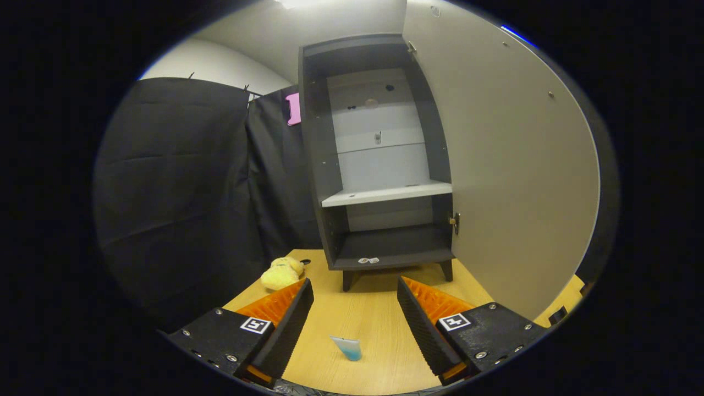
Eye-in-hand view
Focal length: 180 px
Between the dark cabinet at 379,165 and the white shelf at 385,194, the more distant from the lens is the dark cabinet.
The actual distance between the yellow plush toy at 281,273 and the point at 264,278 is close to 2.5 inches.
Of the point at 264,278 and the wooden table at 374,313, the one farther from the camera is the point at 264,278.
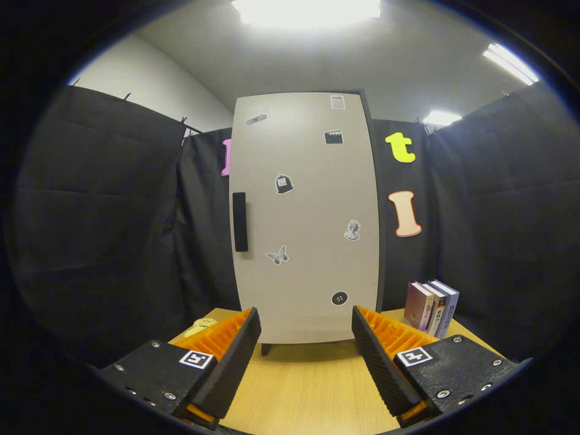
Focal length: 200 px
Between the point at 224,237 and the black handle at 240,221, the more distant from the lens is the point at 224,237.
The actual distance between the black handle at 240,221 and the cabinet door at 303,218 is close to 5.2 inches.
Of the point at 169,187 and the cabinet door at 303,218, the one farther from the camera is the point at 169,187.
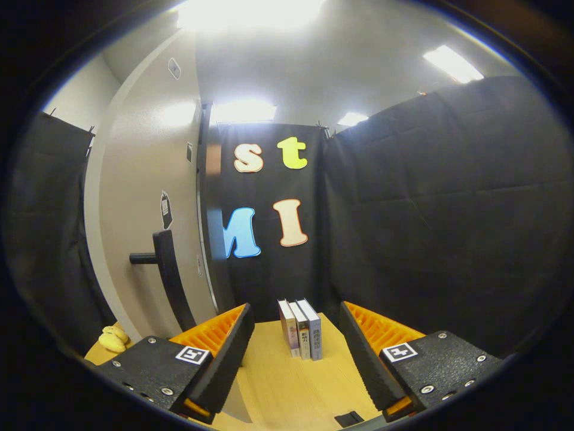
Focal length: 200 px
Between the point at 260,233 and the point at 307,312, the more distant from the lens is the point at 260,233.
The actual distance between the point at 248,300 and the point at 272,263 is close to 11.9 inches.
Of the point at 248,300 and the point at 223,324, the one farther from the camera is the point at 248,300.
